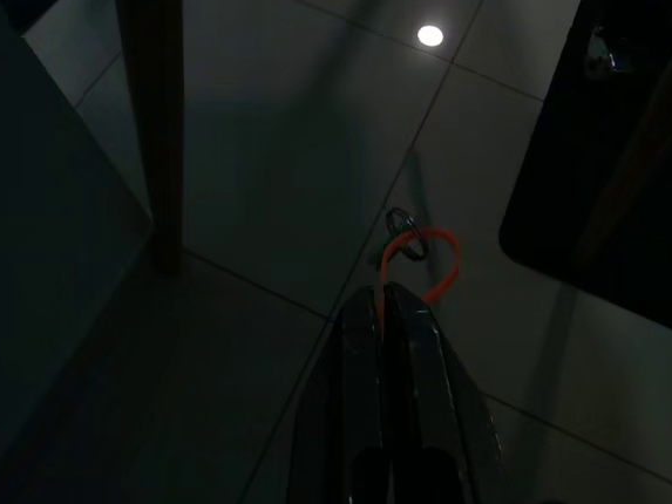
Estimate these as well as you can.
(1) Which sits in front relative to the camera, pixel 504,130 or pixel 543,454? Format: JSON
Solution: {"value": "pixel 543,454"}
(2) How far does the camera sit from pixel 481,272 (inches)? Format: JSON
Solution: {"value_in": 30.6}
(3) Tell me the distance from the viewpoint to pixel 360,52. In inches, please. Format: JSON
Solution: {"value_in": 36.8}
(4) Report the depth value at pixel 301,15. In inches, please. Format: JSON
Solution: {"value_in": 37.9}
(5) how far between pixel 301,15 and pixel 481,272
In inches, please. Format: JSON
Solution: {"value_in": 25.0}
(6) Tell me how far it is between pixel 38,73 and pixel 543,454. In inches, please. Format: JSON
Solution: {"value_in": 30.1}
